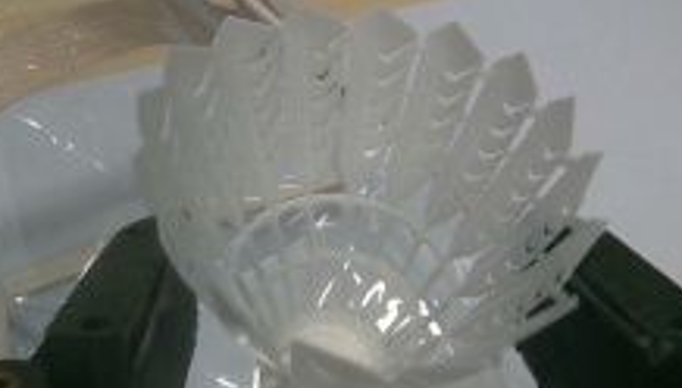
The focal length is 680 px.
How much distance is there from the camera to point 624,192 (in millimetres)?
400

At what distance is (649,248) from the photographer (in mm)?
385

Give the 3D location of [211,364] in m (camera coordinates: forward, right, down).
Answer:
(0.316, -0.062, 0.081)

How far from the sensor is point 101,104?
0.372 m

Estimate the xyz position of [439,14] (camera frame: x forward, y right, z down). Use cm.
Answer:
(43.9, 6.1, -11.3)

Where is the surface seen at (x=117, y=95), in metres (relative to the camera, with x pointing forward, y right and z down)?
(0.376, -0.126, -0.055)

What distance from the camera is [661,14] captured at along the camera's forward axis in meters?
0.473

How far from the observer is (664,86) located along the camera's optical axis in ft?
1.453

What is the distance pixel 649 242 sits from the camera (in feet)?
1.270

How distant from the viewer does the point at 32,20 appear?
0.244m

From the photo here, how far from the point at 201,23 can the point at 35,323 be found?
0.531 feet

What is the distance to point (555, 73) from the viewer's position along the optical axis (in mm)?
433

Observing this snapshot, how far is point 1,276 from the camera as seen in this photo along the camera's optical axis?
0.312 m
